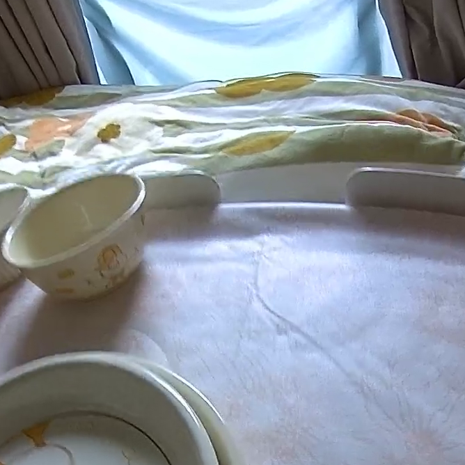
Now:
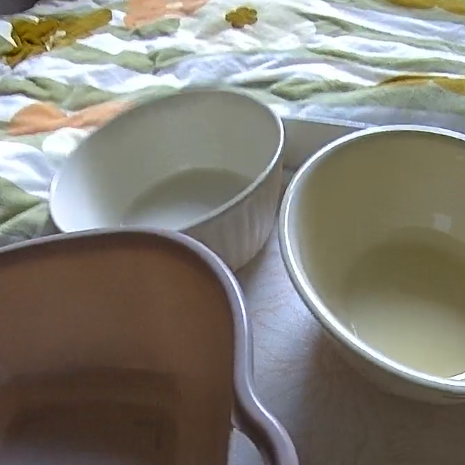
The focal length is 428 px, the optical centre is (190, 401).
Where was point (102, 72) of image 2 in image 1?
[5, 189]
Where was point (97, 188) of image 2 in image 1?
out of view
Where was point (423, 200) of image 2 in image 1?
[92, 211]
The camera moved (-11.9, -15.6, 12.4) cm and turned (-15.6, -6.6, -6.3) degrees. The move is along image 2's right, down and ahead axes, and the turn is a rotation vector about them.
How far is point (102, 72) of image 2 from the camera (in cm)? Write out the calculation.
In image 1: (5, 189)
Lens distortion: too large to triangulate
Depth by eye ~ 61.5 cm
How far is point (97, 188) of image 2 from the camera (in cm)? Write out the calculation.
In image 1: out of view, so can't triangulate
Depth by eye ~ 19.9 cm
